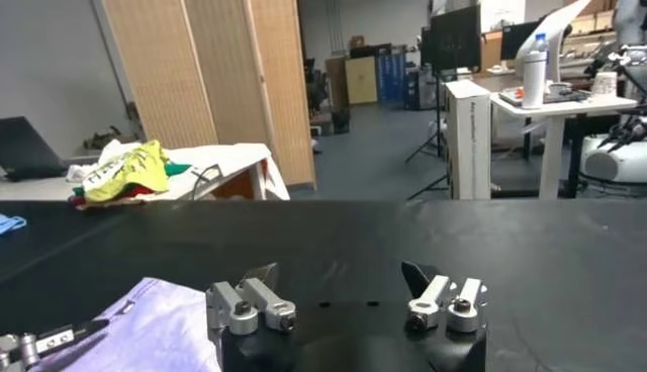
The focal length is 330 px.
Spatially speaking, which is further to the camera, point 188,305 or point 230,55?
point 230,55

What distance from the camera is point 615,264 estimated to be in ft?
1.31

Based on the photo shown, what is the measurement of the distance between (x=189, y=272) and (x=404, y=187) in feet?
8.37

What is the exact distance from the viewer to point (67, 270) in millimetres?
588

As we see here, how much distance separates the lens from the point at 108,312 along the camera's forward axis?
1.325 ft

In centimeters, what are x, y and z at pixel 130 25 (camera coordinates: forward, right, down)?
(223.5, -132.1, -112.7)

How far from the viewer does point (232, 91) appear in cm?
241.7

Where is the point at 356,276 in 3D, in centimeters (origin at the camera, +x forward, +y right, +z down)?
(45.2, 4.1, 11.4)

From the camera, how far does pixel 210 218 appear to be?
70.7 cm

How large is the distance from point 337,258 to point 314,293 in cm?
8.1

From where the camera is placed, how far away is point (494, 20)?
5.96m

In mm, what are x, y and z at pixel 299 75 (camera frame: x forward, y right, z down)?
(2667, -209, -936)

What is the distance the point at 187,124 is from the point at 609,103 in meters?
2.48

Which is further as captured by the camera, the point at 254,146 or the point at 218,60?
the point at 218,60

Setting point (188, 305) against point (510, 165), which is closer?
point (188, 305)

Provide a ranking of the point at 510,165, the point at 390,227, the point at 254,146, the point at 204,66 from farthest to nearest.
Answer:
the point at 510,165 > the point at 204,66 > the point at 254,146 > the point at 390,227

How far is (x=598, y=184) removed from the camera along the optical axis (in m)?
2.36

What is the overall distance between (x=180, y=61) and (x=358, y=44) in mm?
5701

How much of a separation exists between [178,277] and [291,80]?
2.37m

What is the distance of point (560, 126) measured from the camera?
1.29 meters

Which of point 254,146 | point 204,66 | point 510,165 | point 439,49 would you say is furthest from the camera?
point 510,165

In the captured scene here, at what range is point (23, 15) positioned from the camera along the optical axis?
3193mm

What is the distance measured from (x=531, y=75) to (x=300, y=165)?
6.514 ft
